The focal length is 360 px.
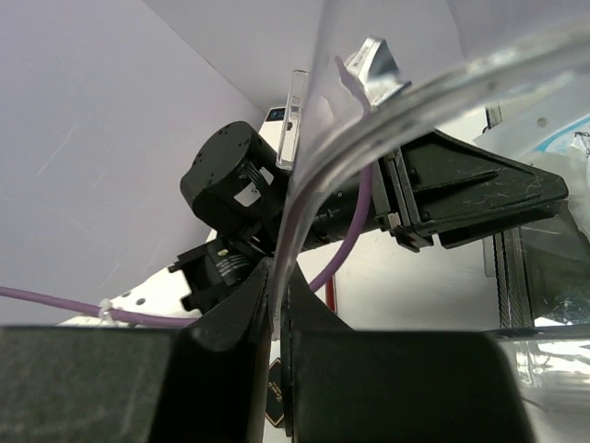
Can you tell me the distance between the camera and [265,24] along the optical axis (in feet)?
1.934

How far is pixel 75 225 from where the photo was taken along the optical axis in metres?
0.637

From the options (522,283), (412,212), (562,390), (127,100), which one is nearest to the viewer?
(412,212)

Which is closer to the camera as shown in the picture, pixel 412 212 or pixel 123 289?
pixel 412 212

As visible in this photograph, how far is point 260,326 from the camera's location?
0.093 meters

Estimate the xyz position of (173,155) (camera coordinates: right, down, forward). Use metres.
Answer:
(-0.251, -0.148, 0.743)

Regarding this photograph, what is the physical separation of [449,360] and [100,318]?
30.1 cm

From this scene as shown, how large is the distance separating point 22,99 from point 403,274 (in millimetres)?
632

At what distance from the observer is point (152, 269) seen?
2.451ft

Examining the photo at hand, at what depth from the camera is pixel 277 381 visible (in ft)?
1.553

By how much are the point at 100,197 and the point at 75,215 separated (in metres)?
0.053

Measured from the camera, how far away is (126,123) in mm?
671

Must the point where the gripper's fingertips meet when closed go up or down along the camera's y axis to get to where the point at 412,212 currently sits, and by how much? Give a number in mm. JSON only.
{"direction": "up", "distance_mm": 25}

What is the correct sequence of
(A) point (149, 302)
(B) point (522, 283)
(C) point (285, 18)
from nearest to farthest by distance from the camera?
(A) point (149, 302) → (B) point (522, 283) → (C) point (285, 18)

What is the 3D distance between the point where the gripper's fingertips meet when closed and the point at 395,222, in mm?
104

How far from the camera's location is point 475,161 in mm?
217

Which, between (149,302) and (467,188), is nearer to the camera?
(467,188)

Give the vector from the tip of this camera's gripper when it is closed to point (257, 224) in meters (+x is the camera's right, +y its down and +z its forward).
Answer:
(-0.022, -0.018, 0.120)

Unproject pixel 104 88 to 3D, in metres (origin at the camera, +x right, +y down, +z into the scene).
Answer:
(-0.340, -0.248, 0.637)

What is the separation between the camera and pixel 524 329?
0.343 meters

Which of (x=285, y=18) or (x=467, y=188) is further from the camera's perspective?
(x=285, y=18)

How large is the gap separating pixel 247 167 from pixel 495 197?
0.151 metres

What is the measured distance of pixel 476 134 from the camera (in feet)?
1.570

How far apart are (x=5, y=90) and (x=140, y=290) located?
1.587 feet

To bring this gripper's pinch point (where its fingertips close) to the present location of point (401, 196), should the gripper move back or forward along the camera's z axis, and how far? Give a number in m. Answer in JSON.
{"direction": "forward", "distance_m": 0.071}

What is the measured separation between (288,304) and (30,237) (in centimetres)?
66.3

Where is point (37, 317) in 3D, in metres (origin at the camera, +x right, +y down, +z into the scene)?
(-0.447, 0.157, 0.618)
